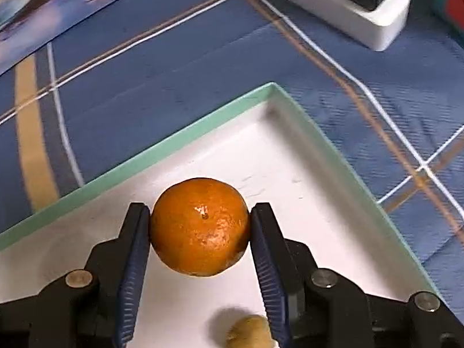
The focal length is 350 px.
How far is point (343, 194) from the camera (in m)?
0.189
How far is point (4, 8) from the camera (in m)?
0.312
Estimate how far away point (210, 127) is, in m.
0.221
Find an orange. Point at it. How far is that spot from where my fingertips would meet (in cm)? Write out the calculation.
Where the fingertips would meet: at (199, 219), depth ~ 12.9 cm
Orange: at (199, 225), depth ~ 11.1 cm
Ahead = object depth - fingertip depth = 11.1 - 12.9 = -1.8 cm
Right of the fingertips ~ 0.0 cm
Down from the fingertips ~ -0.3 cm
Distance = sqrt(ahead**2 + right**2 + down**2) = sqrt((-1.8)**2 + 0.0**2 + (-0.3)**2) = 1.8 cm
